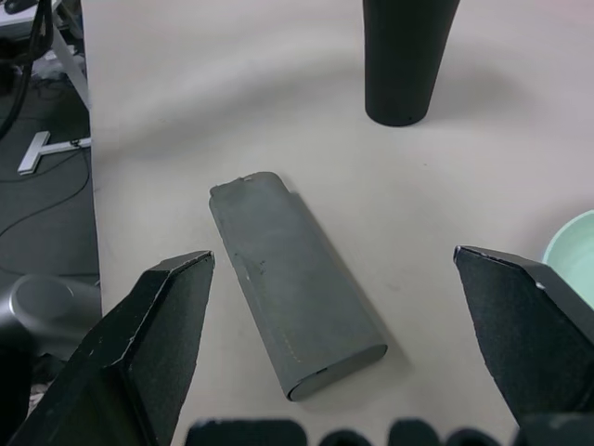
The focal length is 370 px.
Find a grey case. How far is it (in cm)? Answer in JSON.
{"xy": [318, 332], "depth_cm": 18.8}
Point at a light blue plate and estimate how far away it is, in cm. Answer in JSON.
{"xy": [570, 250], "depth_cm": 20.9}
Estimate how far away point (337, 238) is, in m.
0.26
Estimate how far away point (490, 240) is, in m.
0.24
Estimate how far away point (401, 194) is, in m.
0.28
